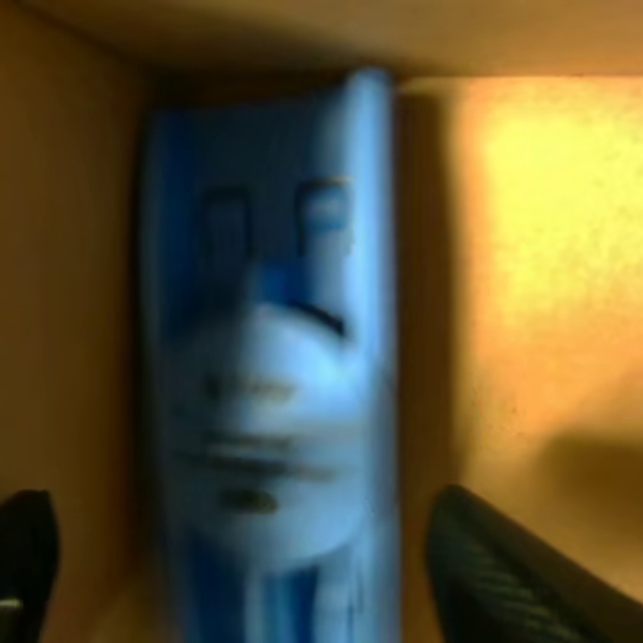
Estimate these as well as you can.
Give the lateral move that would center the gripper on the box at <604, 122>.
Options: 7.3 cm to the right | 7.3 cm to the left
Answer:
7.3 cm to the right
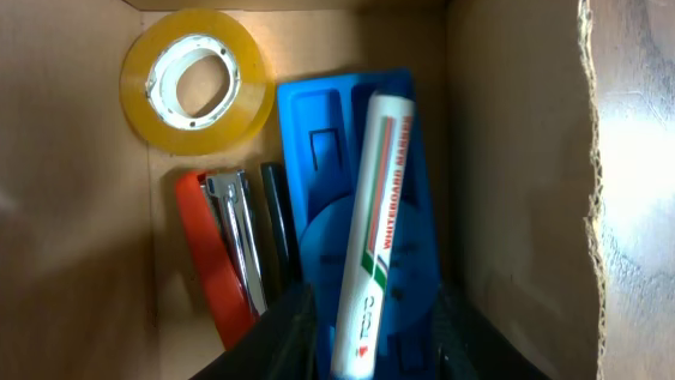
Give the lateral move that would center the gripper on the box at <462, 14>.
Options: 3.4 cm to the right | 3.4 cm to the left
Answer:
3.4 cm to the right
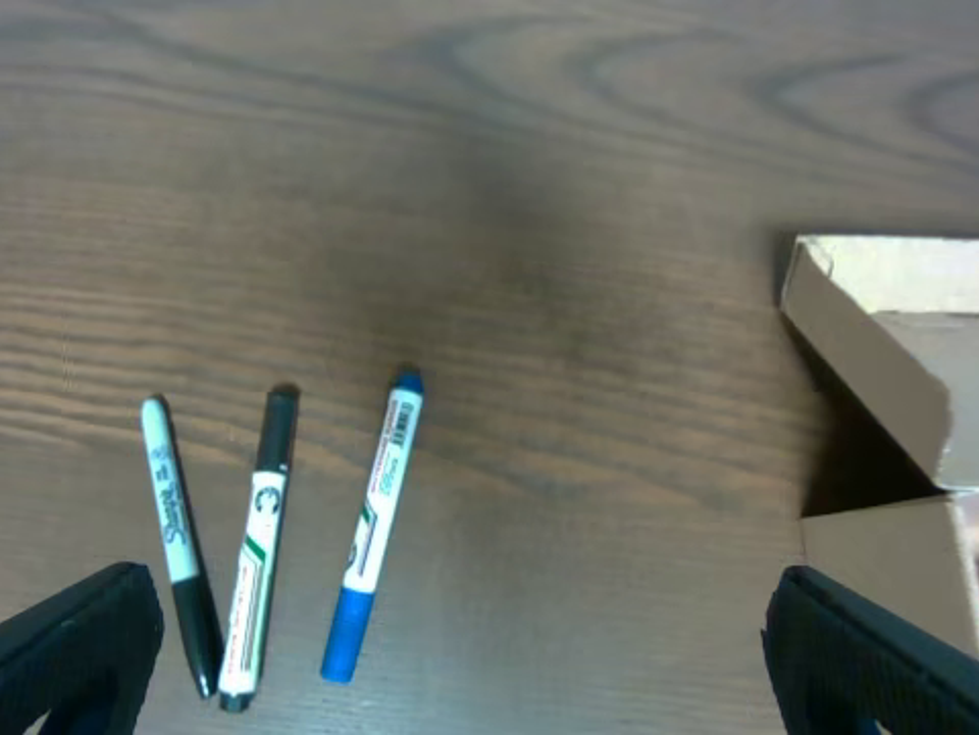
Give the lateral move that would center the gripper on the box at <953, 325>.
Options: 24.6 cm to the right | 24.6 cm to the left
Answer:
24.6 cm to the right
